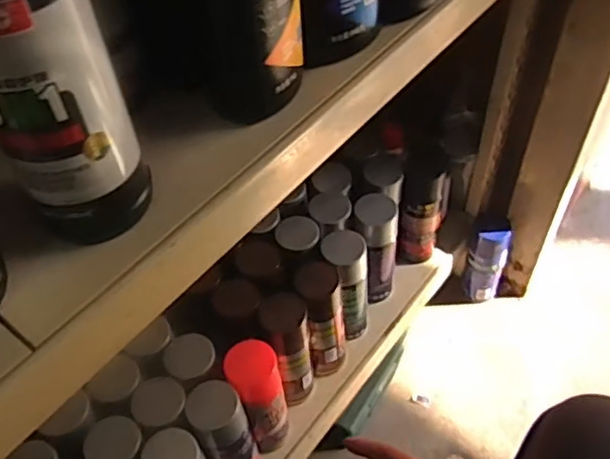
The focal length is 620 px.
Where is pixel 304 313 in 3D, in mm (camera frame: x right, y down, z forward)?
(-1, 107, 792)

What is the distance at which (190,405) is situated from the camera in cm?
71.0

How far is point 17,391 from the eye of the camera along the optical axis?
1.221 ft

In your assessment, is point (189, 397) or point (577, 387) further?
point (577, 387)

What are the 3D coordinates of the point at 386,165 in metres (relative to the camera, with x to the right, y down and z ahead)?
(0.122, -0.096, 0.930)

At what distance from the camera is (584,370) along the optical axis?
42.52 inches

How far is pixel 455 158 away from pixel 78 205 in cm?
73.3

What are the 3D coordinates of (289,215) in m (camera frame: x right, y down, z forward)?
(-0.022, -0.020, 0.891)

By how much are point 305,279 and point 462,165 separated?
1.201 feet

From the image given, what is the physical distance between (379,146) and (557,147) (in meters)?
0.270

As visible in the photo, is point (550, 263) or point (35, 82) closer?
point (35, 82)

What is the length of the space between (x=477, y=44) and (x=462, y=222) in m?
0.319

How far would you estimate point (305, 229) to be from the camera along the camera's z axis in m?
0.878

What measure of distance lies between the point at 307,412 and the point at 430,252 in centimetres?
33.7

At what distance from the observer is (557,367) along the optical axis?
1090 mm

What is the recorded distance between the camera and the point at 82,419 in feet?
2.353

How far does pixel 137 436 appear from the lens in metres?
0.690

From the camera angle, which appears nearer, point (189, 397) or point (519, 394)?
point (189, 397)

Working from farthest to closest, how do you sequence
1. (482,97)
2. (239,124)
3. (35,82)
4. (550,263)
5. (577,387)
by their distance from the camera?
1. (550,263)
2. (577,387)
3. (482,97)
4. (239,124)
5. (35,82)

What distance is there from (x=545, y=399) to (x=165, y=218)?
83.9 cm

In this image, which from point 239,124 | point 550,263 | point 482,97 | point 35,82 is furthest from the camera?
point 550,263

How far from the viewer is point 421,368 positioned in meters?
1.118

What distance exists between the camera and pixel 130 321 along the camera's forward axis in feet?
1.358
